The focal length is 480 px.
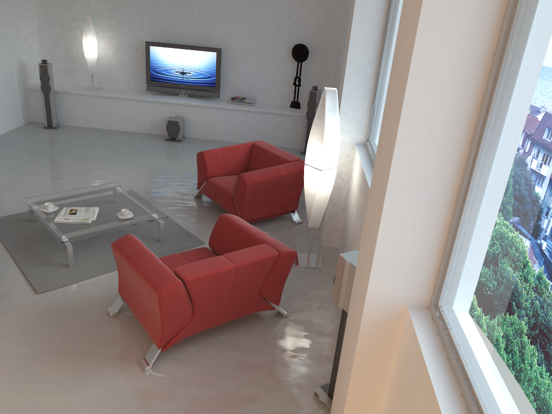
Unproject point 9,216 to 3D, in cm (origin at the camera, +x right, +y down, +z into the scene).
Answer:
(-295, 11, 529)

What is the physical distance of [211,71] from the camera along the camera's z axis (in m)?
8.62

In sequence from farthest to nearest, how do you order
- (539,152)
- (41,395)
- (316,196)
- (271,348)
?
1. (316,196)
2. (271,348)
3. (41,395)
4. (539,152)

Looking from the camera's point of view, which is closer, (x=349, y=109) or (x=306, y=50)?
(x=349, y=109)

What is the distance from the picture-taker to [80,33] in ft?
28.7

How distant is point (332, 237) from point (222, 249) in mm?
1582

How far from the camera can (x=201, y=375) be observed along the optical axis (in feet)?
11.1

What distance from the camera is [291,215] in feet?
19.0

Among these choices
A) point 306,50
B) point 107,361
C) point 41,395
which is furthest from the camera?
point 306,50

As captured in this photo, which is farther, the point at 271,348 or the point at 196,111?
the point at 196,111

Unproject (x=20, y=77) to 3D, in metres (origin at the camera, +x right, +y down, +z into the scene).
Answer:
(-4.47, -2.27, 8.38)

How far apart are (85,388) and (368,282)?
212 centimetres

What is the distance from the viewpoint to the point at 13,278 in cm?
425

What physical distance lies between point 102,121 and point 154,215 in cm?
452

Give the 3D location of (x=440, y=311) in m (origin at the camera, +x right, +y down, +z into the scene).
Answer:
(0.74, 0.47, 2.14)

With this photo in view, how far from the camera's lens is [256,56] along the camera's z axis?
8.70 m

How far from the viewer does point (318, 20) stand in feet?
27.6

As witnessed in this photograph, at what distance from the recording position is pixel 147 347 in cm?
360

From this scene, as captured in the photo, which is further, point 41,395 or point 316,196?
point 316,196

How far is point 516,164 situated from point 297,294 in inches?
120

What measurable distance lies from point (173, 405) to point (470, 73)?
2.63 metres

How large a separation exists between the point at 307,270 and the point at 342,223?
718 mm

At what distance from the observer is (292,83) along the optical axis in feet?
29.0
